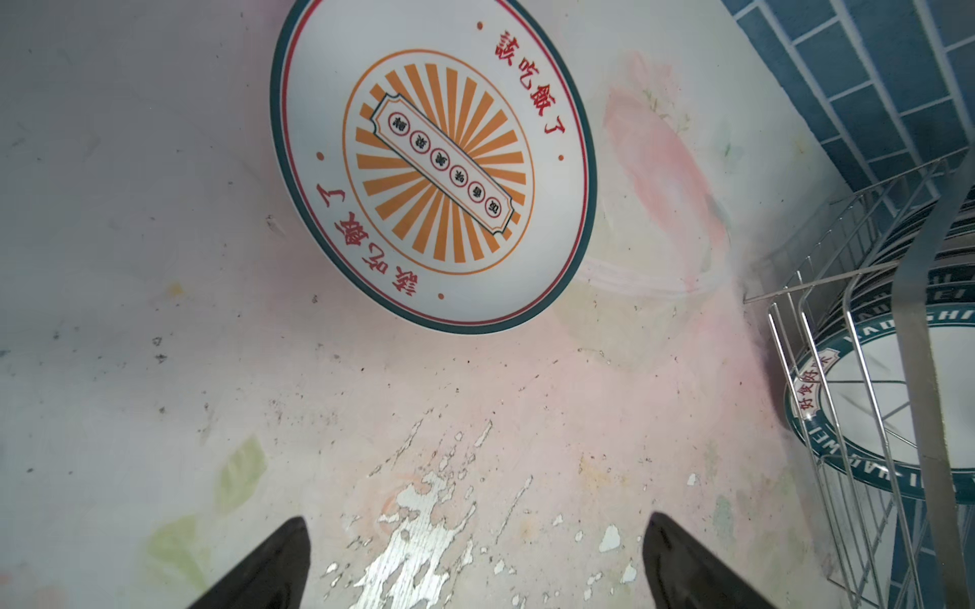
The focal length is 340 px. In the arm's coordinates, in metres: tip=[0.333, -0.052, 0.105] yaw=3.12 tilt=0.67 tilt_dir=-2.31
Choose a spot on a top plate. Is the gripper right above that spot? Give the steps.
Top plate: pixel (431, 128)
Going straight down, the gripper lands at: (385, 442)
Offset right in the image ≈ 0.022 m
Offset up in the image ≈ 0.156 m
Image right, in the arm's axes = (cos(yaw), sin(yaw)) = (cos(3.12), sin(3.12)) = (-1.000, 0.022)
Image up, in the arm's axes = (-sin(yaw), cos(yaw)) = (-0.022, -1.000)
Move = offset right × image right + offset up × image up = 0.022 × (-1.000, 0.022) + 0.156 × (-0.022, -1.000) = (-0.025, -0.156) m
Goal = tip + move = (0.333, -0.052) + (-0.025, -0.156) = (0.308, -0.208) m
Distance to move = √((-0.025)² + (-0.156)²) = 0.158 m
Lined up (within 0.02 m)? 0.158 ≥ 0.02, so no
